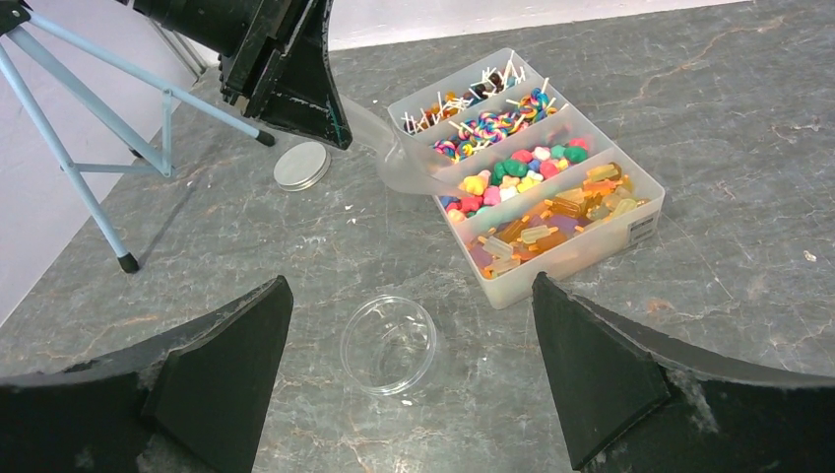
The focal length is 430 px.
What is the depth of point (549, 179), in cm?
40.1
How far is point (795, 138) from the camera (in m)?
0.404
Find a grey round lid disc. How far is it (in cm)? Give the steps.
Position in the image: (302, 165)
Edge pixels: (275, 180), (327, 154)
Size in the image = sqrt((327 - 275)^2 + (180 - 154)^2) = 58 px
Real size: about 8.2 cm
Distance = focal length * real size / size in the image = 430 * 8.2 / 58 = 60.8 cm
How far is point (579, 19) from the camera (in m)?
0.615
